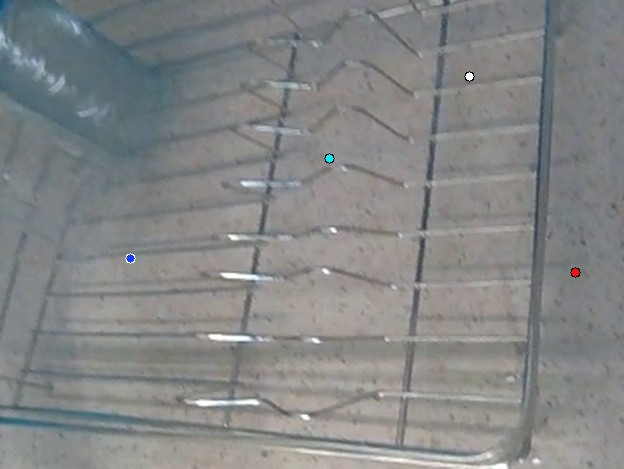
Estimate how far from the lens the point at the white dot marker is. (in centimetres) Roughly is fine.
44
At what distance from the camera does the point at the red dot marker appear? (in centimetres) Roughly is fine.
36
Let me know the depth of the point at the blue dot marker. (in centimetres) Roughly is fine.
52
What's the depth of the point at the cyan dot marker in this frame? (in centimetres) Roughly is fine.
47
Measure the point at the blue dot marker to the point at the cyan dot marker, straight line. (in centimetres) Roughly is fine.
17
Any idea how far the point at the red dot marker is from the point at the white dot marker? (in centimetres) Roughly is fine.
15
